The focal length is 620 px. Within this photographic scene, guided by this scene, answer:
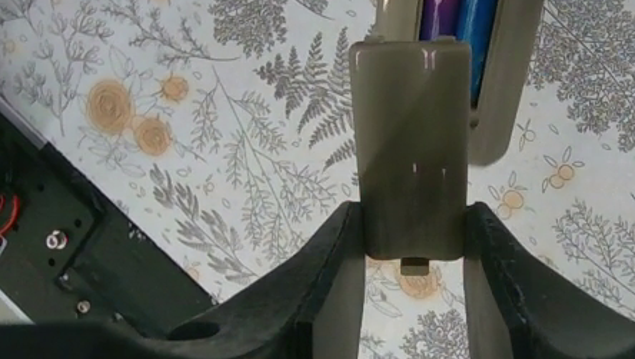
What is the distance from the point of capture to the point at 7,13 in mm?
498

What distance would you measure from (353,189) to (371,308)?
0.082 metres

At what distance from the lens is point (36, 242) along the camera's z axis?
0.510 metres

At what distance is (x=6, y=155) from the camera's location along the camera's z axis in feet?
1.638

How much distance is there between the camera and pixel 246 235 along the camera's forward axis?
17.75 inches

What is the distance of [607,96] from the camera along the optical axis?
0.347 meters

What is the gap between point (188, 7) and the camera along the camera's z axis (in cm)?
44.2

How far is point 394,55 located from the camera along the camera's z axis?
12.4 cm

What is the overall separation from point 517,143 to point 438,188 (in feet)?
0.840

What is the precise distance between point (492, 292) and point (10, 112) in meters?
0.498

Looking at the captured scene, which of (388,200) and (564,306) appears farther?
(388,200)

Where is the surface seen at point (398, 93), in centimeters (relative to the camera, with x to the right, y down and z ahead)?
(1.7, -1.8, 12.8)

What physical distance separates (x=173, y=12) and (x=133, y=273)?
194 millimetres

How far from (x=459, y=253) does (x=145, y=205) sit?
368 mm

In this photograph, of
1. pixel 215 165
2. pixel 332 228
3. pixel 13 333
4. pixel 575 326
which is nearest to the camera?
pixel 13 333

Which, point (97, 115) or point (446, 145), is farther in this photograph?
point (97, 115)

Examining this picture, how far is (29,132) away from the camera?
0.507 m

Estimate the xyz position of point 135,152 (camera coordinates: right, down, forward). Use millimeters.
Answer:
(-129, -21, 475)

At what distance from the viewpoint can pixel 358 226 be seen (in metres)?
0.131

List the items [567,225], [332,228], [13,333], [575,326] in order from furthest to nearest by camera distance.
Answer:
[567,225]
[332,228]
[575,326]
[13,333]

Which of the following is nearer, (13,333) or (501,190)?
(13,333)

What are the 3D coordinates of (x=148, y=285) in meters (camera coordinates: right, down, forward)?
(-0.121, 0.077, 0.486)

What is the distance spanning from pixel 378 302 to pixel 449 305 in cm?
4.9
